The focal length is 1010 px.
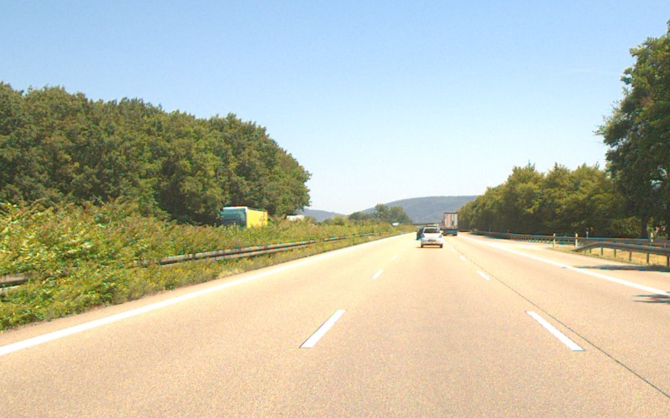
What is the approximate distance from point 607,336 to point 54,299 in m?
9.33

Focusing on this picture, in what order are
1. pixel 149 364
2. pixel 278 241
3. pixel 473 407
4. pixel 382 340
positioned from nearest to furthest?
pixel 473 407 < pixel 149 364 < pixel 382 340 < pixel 278 241

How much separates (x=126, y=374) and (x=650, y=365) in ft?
18.7

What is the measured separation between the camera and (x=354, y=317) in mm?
17337

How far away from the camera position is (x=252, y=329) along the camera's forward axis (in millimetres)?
15371

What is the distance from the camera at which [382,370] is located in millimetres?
10838

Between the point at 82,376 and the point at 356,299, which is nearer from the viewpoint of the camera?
the point at 82,376

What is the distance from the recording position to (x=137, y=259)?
898 inches

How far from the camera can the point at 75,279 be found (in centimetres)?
1901

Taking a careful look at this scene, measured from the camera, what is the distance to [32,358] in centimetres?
1215

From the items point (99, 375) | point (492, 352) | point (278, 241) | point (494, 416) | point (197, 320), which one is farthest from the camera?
point (278, 241)

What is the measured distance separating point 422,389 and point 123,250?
13.9 m

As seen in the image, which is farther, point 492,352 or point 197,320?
point 197,320

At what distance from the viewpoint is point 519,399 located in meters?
8.99

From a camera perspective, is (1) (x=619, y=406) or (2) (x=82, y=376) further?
(2) (x=82, y=376)

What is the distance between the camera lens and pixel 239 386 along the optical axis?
9.96m

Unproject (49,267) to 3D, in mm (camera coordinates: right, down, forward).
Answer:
(-4859, 973, 17929)

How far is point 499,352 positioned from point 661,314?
20.9 ft

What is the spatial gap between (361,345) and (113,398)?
14.9 feet

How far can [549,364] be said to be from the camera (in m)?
11.2

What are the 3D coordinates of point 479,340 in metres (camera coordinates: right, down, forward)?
(1.99, 1.73, 13.75)

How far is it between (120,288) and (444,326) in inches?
302

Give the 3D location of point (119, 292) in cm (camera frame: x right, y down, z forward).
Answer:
(-425, 158, 2064)
